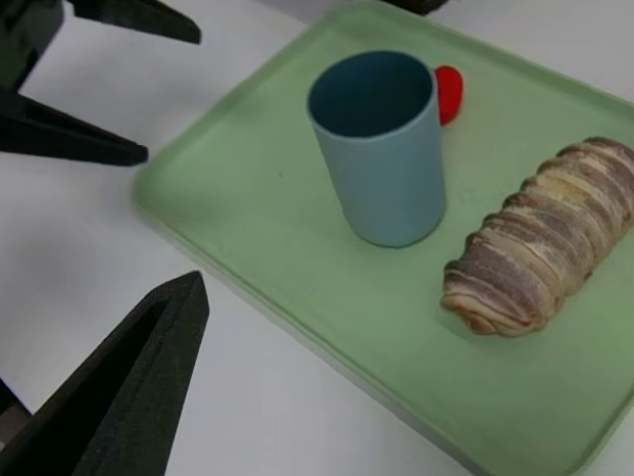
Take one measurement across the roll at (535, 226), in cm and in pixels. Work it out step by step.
Physical size ~ 6.7 cm
Edges: (506, 199), (590, 276)
Size in the image = sqrt((590 - 506)**2 + (276 - 199)**2) = 114 px
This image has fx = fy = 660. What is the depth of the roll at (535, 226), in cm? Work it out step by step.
Distance = focal length * physical size / size in the image = 660 * 6.7 / 114 = 38.8 cm
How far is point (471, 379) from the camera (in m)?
0.379
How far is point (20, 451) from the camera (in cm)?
7.9
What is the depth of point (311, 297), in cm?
42.3
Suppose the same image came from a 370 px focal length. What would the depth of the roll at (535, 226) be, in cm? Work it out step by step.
Distance = focal length * physical size / size in the image = 370 * 6.7 / 114 = 21.7 cm
